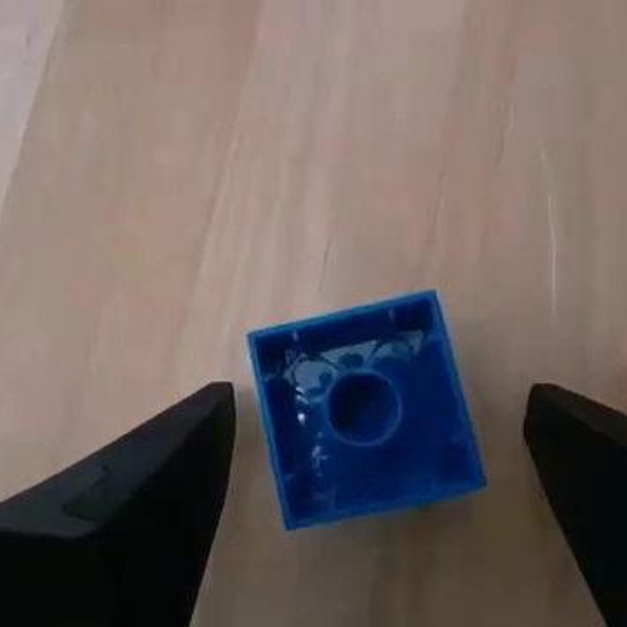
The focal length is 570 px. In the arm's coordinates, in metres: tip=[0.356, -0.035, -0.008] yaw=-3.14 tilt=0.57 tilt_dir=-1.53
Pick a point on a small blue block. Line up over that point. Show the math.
Small blue block: at (364, 406)
Spot straight below the gripper: (380, 417)
Gap right in the image ≈ -0.004 m
Gap up in the image ≈ 0.001 m
Image right, in the arm's axes = (cos(yaw), sin(yaw)) = (cos(-3.14), sin(-3.14)) = (-1.000, -0.002)
Image up, in the arm's axes = (-sin(yaw), cos(yaw)) = (0.002, -1.000)
Move = gap right · image right + gap up · image up = -0.004 · (-1.000, -0.002) + 0.001 · (0.002, -1.000) = (0.004, -0.001) m
Goal = tip + move = (0.356, -0.035) + (0.004, -0.001) = (0.360, -0.036) m
Distance to move = √(0.004² + (-0.001)²) = 0.004 m
Lined up before the move (within 0.02 m)? 0.004 < 0.02, so yes
